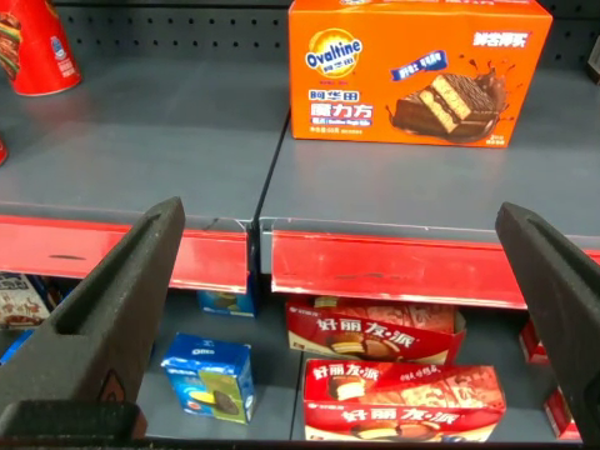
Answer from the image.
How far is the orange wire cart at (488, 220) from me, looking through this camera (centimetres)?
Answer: Not visible.
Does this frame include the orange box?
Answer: Yes.
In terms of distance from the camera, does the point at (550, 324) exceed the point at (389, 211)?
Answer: No.
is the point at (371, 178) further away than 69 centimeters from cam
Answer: No.
